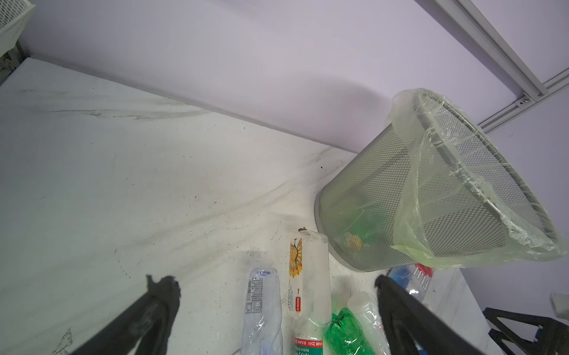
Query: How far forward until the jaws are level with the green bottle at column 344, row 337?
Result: 4.4 in
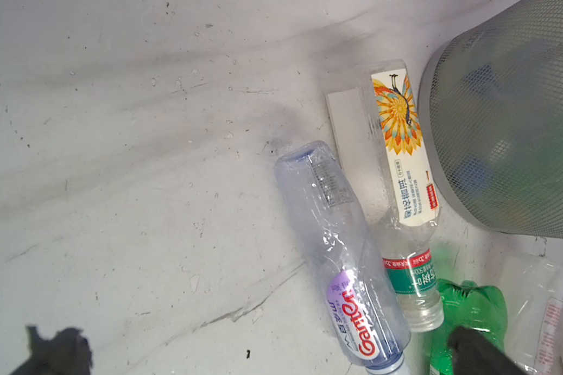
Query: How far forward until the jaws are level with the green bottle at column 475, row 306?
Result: 6.1 in
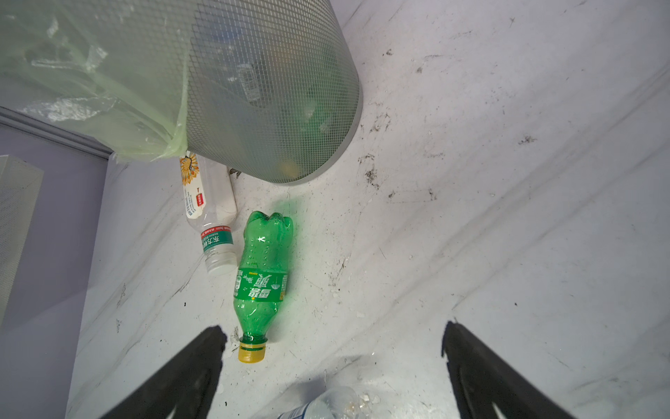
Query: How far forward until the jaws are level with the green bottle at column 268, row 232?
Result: 7.0 in
